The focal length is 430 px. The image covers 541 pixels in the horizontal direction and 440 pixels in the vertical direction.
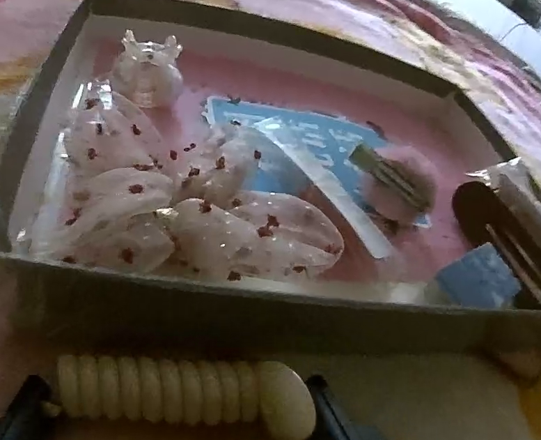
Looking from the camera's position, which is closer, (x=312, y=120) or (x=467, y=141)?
(x=312, y=120)

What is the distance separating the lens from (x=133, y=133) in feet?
0.491

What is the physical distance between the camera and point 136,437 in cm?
10.5

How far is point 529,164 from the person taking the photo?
0.404m

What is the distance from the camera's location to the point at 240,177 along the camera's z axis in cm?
15.8

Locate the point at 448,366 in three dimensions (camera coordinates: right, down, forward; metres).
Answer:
(0.080, 0.059, 0.168)

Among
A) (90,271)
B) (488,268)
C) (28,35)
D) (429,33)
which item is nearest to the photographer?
(90,271)

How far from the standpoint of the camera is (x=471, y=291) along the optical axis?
170mm

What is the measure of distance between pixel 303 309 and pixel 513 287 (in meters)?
0.129

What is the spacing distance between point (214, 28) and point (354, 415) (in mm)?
249

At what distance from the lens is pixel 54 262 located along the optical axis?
90 mm

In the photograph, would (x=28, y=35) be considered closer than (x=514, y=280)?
No

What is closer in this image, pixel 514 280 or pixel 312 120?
pixel 514 280

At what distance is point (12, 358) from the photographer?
0.106 m

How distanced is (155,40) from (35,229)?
18.0 cm

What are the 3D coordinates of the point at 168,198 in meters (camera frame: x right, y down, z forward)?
(-0.029, -0.006, 0.122)

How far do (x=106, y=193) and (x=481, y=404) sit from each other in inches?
6.80

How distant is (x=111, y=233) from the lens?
10.2 cm

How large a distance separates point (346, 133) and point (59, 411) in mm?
218

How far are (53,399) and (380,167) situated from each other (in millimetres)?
165

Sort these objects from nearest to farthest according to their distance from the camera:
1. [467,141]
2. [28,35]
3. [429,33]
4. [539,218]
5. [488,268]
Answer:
[488,268] < [539,218] < [28,35] < [467,141] < [429,33]

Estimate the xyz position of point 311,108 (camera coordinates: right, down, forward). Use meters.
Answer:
(0.028, -0.072, 0.272)

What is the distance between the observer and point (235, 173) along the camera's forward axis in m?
0.159
